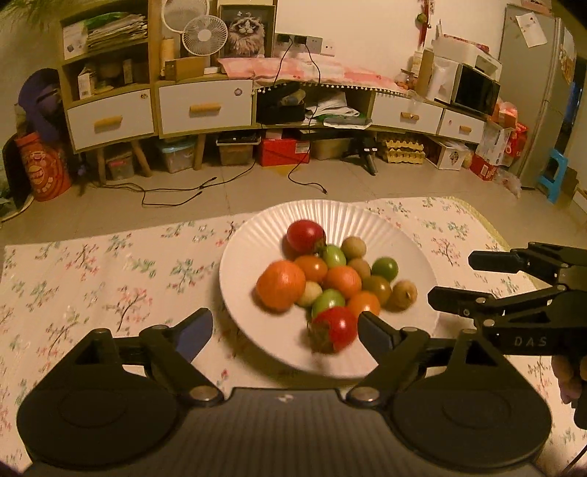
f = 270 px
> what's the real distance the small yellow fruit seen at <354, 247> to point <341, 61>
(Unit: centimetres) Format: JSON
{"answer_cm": 128.6}
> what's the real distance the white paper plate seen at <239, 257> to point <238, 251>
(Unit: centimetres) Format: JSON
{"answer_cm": 0.7}
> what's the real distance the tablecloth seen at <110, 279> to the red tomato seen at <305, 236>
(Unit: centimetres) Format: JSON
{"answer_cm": 21.9}
